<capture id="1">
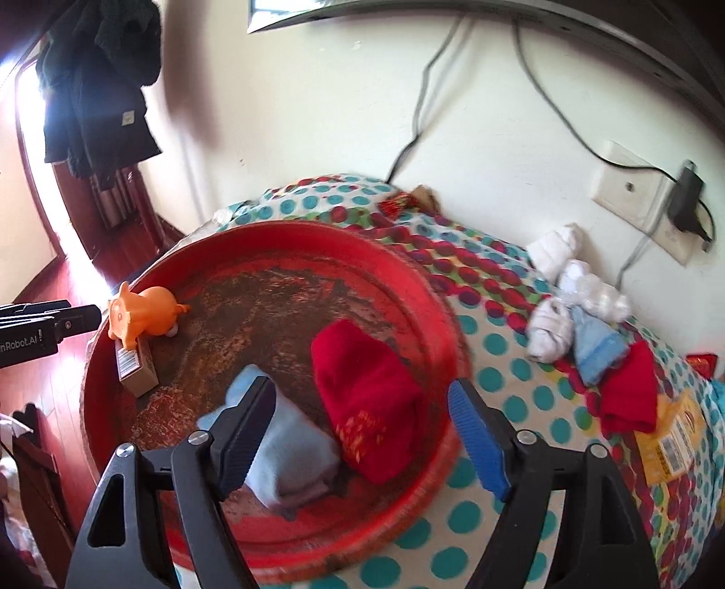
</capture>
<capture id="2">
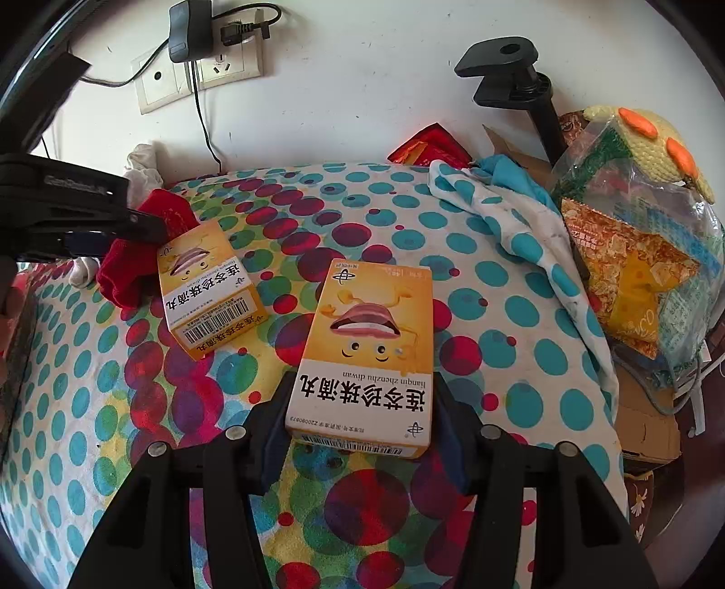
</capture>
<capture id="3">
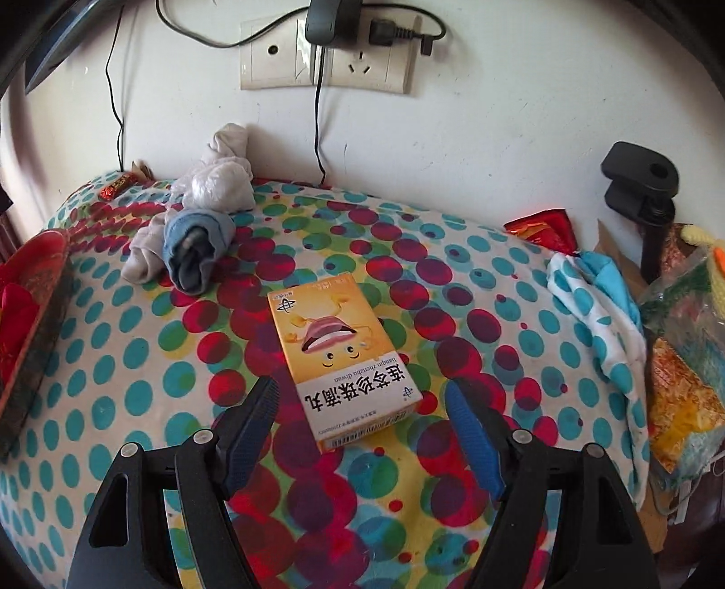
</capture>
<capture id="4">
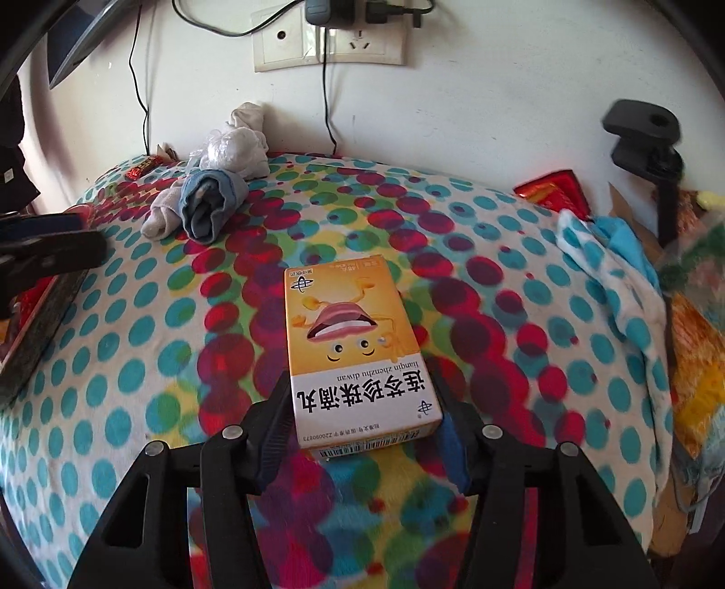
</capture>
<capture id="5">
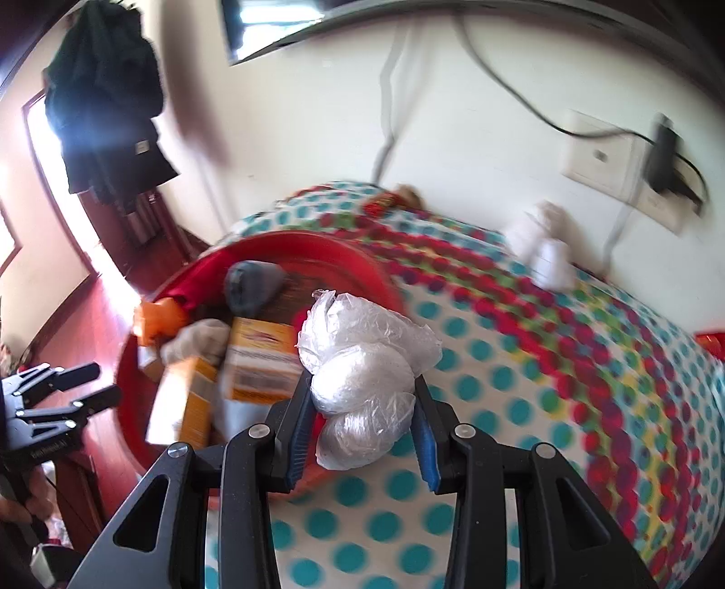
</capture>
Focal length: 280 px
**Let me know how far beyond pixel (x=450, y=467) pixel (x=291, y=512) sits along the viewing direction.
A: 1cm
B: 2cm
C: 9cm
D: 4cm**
C

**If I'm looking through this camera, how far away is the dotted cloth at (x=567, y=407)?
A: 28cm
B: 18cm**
B

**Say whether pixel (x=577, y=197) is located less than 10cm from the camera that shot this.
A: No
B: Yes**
A

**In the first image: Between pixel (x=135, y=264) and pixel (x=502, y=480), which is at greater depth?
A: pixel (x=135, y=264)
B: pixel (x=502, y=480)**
A

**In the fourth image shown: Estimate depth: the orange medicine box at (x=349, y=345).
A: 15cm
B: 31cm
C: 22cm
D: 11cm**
D

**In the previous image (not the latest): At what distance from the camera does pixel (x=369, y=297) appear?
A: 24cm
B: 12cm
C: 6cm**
B

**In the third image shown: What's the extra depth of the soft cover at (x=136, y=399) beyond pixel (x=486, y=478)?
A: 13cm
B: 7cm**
B

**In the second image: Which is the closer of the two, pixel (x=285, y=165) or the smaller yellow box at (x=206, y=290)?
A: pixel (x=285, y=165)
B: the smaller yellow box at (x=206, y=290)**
B

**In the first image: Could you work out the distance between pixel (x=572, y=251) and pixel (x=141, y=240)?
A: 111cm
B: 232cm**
B

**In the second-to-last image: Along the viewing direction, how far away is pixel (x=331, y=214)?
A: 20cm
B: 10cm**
A

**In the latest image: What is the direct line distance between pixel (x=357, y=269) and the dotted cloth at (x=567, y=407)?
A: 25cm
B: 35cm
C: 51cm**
A

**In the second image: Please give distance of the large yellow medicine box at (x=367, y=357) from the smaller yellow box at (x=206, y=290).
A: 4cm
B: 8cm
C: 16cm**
B

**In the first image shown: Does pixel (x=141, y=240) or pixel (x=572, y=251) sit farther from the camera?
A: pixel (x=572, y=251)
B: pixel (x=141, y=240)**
B

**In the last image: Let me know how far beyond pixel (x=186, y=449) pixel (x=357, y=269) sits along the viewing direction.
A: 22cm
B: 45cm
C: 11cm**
A

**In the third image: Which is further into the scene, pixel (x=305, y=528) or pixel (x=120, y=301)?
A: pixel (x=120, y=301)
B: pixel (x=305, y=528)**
A

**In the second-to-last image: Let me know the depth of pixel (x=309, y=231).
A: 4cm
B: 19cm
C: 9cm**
B

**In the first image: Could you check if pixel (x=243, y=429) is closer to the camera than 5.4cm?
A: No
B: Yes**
A

